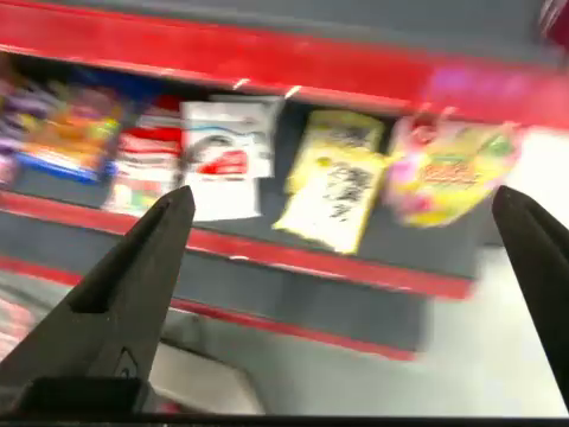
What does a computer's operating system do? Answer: It manages the hardware and lets other programs run.
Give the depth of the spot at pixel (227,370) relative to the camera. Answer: about 909 mm
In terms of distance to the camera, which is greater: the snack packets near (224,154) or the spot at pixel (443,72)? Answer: the snack packets near (224,154)
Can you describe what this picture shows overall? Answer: A row of colorful packets hangs or rests along a dark shelf unit with red edges, seen at a tilt. Two dark gripper fingers reach in from the left and right sides. A pale floor shows in the lower part of the view.
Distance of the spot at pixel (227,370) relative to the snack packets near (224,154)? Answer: about 515 mm
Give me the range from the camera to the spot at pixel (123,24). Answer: about 291 mm
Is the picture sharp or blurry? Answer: Quite blurry
